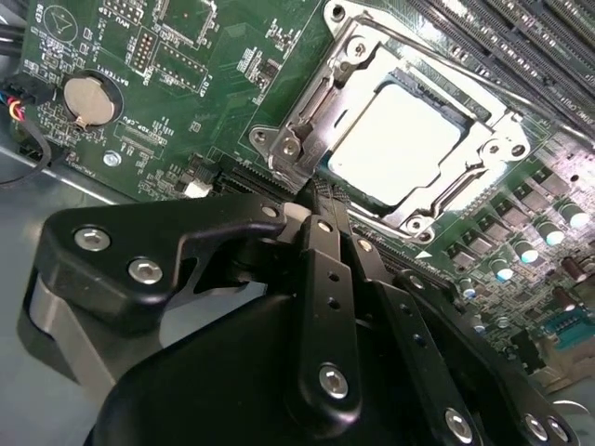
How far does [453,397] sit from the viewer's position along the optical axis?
0.232ft

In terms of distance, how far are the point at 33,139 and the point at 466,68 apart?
18.0 centimetres

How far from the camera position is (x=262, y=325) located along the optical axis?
76 mm

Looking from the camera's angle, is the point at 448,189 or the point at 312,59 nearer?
the point at 312,59

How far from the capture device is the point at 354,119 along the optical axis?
0.471 feet

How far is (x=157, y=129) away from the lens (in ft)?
0.52

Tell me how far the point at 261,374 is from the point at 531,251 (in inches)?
6.39

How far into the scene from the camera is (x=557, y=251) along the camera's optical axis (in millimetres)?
184

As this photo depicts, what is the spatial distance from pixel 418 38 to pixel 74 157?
0.15m

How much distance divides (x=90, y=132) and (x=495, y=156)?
6.83 inches

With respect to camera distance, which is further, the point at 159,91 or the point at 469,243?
the point at 469,243

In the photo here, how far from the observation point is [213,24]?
0.13 metres

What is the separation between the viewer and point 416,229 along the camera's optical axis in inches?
6.83

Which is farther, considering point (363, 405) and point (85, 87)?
point (85, 87)

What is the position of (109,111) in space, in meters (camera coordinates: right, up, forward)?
(-0.076, 0.044, 0.149)

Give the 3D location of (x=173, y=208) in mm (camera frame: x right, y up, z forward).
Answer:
(-30, 3, 90)

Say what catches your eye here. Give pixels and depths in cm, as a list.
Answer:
- cpu cover [482,166]: 15.5 cm
- coin battery [89,99]: 14.6 cm

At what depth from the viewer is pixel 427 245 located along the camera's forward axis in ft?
0.61
